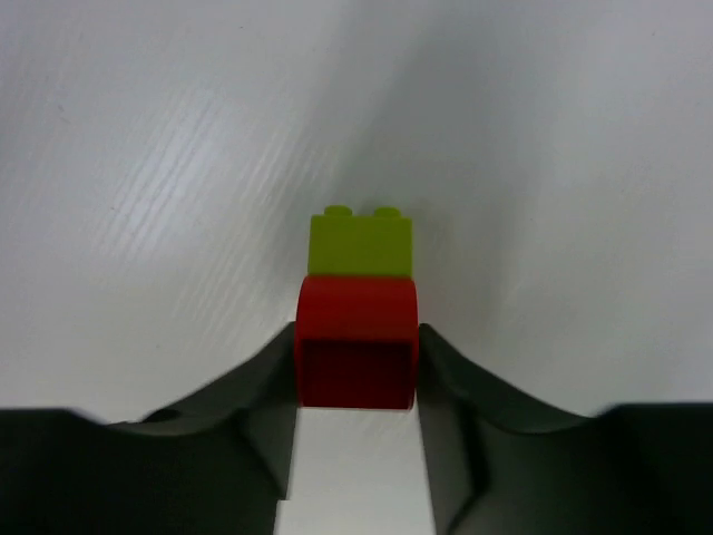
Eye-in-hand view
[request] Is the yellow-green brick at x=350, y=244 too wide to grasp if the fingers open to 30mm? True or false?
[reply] False
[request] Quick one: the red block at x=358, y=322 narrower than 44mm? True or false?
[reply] True
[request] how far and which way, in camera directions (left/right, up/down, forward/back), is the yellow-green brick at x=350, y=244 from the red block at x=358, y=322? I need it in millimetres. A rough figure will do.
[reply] 3 left; 22 up; 17 forward
